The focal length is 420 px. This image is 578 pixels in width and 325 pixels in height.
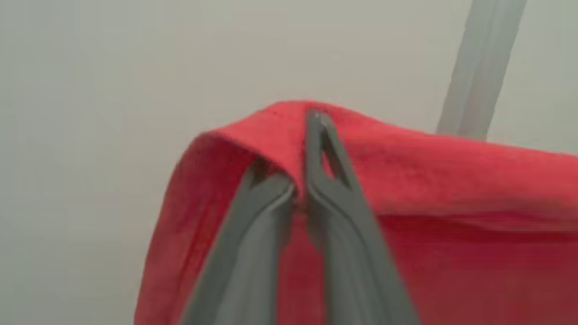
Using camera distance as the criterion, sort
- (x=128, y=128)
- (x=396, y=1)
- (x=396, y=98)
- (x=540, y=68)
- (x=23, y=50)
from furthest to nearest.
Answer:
1. (x=540, y=68)
2. (x=396, y=98)
3. (x=396, y=1)
4. (x=128, y=128)
5. (x=23, y=50)

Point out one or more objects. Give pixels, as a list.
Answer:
- garment (552,236)

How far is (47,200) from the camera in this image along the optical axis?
31.5cm

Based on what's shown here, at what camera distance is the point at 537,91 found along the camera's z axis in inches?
17.66

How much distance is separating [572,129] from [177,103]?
451 mm

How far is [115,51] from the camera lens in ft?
0.960

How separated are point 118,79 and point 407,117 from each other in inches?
10.13

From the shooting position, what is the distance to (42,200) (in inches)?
12.35

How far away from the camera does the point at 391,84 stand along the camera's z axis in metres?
0.378

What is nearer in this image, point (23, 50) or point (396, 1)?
point (23, 50)

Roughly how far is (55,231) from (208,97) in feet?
0.508

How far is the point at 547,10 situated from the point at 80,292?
51.5 cm

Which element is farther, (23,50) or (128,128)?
(128,128)

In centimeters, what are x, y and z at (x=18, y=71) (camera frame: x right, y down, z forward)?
(-18.5, -6.2, 27.7)

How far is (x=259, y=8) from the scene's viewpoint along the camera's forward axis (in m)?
0.315

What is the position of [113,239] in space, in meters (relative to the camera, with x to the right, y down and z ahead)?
(-0.140, 0.060, 0.343)

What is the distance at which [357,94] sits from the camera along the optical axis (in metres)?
0.371

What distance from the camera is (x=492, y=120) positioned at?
442 mm
